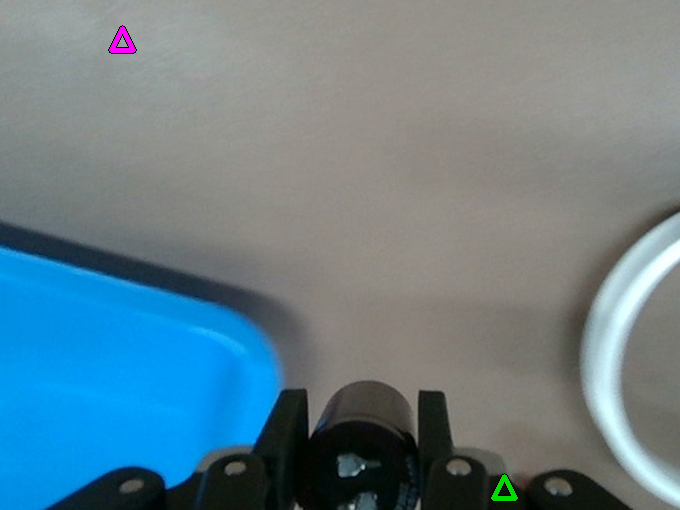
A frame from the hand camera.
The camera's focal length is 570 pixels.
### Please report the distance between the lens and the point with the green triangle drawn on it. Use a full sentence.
The range from the camera to the point with the green triangle drawn on it is 12.0 cm.

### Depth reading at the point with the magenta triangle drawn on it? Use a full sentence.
The estimated depth of the point with the magenta triangle drawn on it from the camera is 26.4 cm.

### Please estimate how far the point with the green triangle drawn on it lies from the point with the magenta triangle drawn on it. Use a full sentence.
Taking depth into account, the point with the green triangle drawn on it and the point with the magenta triangle drawn on it are 24.5 cm apart.

